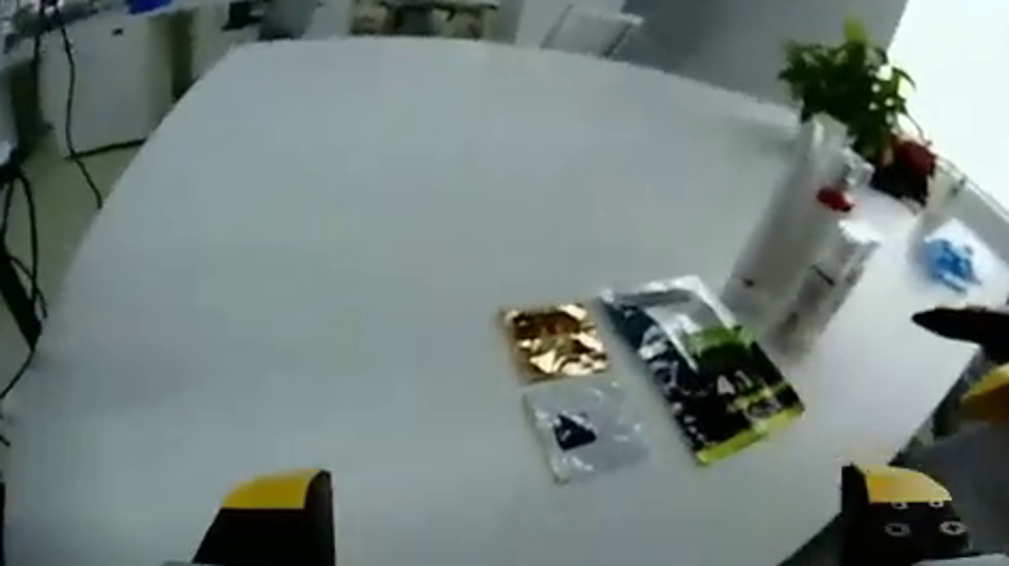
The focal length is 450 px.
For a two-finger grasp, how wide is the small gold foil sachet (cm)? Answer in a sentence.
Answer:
To fit around the small gold foil sachet, the fingers should spread 6.3 centimeters.
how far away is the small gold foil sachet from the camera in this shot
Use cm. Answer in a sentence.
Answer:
The range from the camera to the small gold foil sachet is 30.5 centimeters.
